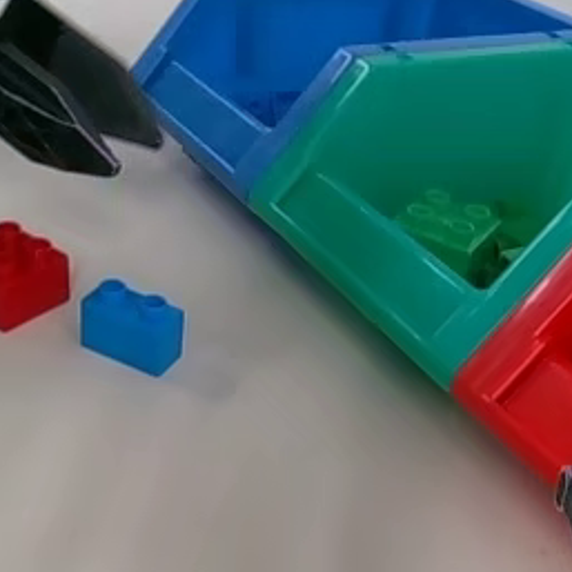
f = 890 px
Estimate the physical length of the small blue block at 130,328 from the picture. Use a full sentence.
Physically, the small blue block at 130,328 is about 3.6 cm in length.
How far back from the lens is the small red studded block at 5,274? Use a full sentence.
Measured from the camera, the small red studded block at 5,274 is 29.9 cm away.
